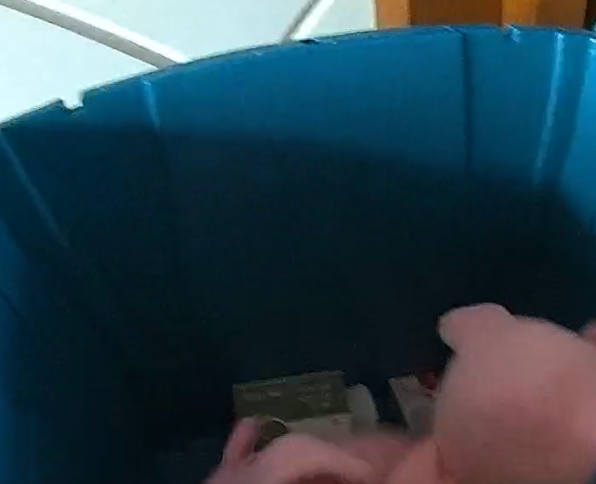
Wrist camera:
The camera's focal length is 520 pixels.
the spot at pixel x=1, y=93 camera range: 17.4 inches
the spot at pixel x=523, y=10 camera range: 18.0 inches
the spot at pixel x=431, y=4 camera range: 17.9 inches
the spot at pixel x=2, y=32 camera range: 16.2 inches
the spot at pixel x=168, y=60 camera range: 19.9 inches
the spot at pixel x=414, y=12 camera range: 18.0 inches
